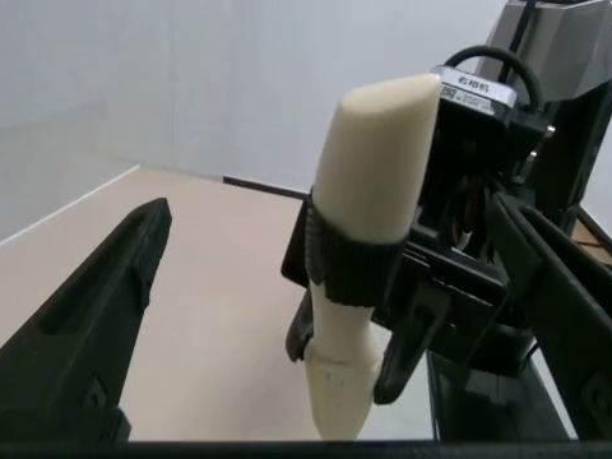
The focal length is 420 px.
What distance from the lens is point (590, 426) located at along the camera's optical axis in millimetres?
84

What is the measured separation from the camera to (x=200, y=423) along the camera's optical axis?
0.424 metres

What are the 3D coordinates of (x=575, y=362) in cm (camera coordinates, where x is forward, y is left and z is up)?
(8.8, -5.7, -2.8)

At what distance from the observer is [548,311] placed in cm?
9.8

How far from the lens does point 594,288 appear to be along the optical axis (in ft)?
0.301

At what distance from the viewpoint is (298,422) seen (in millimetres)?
443

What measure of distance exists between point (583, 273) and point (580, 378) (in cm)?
2.4

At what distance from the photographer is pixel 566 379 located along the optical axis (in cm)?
9.2

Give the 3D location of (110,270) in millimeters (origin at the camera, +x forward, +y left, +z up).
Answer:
(94, 45, -10)

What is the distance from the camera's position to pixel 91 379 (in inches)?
3.05

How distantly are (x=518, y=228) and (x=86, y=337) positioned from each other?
10.7 centimetres

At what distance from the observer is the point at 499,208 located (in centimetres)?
12.3

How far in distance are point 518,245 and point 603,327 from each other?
0.034 meters

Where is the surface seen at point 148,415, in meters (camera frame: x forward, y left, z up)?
(0.425, 0.164, -0.193)

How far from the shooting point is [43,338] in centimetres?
7.5
